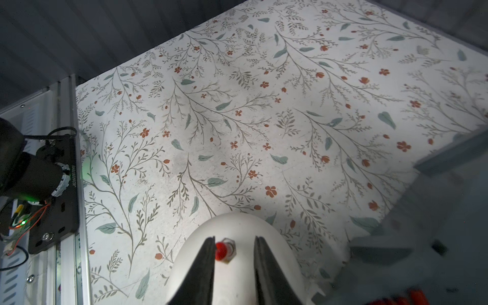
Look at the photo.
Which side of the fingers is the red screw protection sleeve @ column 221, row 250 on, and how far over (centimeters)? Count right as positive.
-1.0

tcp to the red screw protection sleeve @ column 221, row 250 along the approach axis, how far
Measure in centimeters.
0.8

